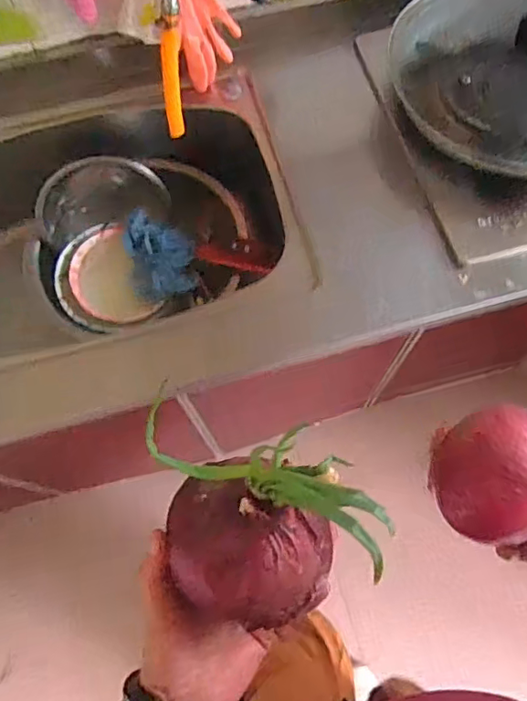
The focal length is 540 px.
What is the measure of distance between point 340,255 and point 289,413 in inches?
18.40

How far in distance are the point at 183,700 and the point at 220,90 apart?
0.730 meters

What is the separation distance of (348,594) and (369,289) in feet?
2.293

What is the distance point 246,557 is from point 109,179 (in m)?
0.653

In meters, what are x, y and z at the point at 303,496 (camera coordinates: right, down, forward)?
(0.021, 0.077, 0.288)

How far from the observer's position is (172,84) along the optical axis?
67.5 cm

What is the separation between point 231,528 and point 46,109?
0.794 meters

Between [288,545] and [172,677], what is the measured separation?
0.112m

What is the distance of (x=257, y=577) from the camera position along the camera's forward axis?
32.8 cm

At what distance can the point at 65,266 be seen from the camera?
0.773 meters

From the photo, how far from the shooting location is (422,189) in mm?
711

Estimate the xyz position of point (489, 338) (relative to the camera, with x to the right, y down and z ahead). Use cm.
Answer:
(46.1, -2.6, 109.7)

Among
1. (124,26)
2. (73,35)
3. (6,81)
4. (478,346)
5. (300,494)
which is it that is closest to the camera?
(300,494)

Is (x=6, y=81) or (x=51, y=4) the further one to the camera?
(x=6, y=81)

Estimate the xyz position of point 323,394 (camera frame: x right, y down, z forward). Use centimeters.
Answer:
(13.4, 9.8, 120.0)

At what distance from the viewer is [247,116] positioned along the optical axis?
0.752 meters

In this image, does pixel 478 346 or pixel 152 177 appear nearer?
pixel 152 177

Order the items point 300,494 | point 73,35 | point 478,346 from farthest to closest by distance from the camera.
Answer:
1. point 478,346
2. point 73,35
3. point 300,494

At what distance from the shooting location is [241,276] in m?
0.759

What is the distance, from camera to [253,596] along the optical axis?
328 millimetres

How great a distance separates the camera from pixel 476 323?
43.38 inches

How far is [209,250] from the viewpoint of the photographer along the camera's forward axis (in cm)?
77.6

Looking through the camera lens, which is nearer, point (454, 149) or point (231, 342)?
point (454, 149)
